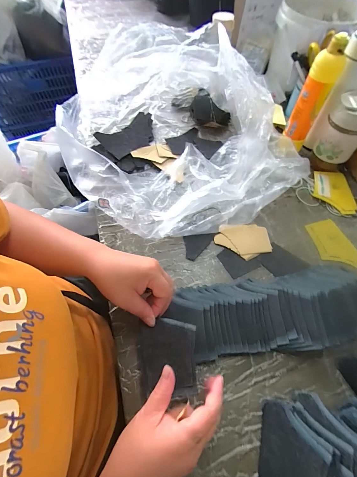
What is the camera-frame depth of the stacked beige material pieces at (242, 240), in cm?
45.4
